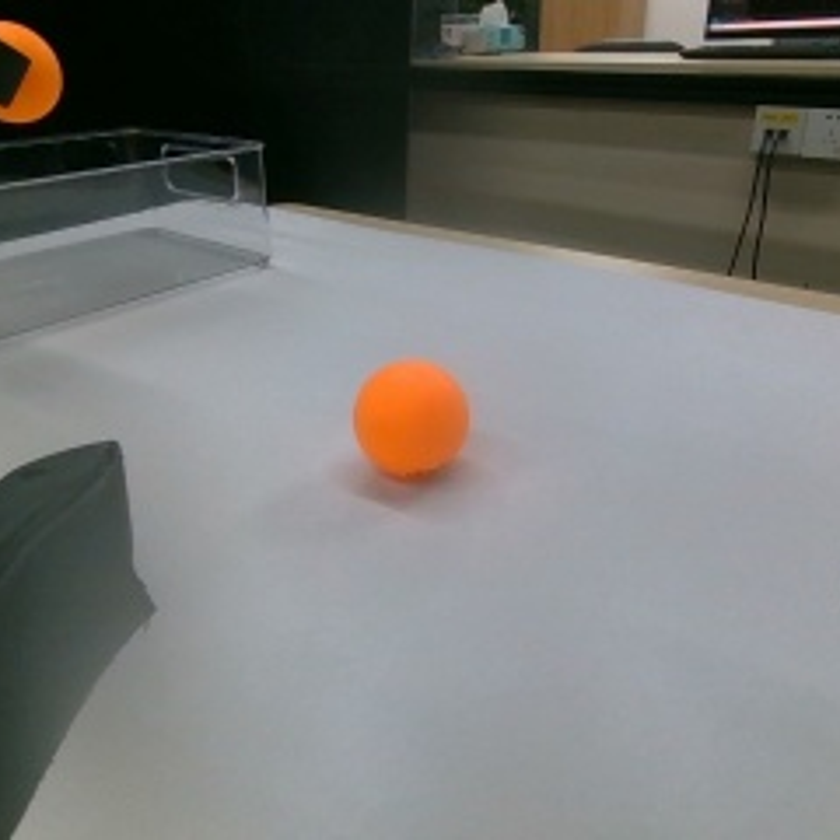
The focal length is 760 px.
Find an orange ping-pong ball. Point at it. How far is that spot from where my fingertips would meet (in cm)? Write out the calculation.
Where the fingertips would meet: pixel (479, 463), depth ~ 11.2 cm
Orange ping-pong ball: pixel (411, 414), depth ~ 24.5 cm
Ahead = object depth - fingertip depth = 24.5 - 11.2 = 13.3 cm
Right of the fingertips ~ -1.1 cm
Down from the fingertips ~ -0.8 cm
Straight-line distance = sqrt(ahead**2 + right**2 + down**2) = sqrt(13.3**2 + (-1.1)**2 + (-0.8)**2) = 13.4 cm
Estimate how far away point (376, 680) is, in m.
0.187
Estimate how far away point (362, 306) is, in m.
0.428
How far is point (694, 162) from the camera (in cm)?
147.8
